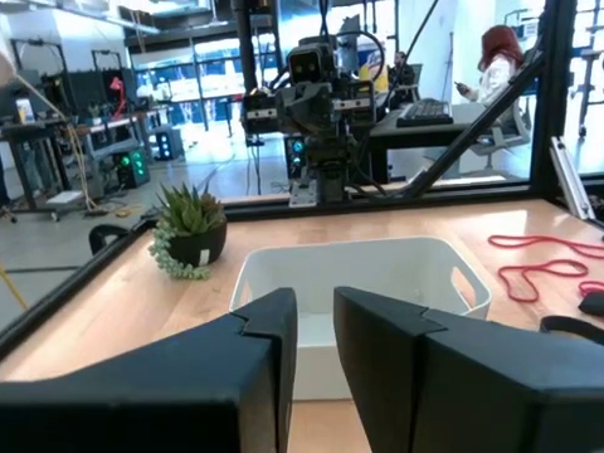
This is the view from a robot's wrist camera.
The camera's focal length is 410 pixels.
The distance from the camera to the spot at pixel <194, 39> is 427.6 cm.
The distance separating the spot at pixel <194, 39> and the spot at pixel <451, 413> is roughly 482.6 cm.
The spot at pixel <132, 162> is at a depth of 441.6 cm.
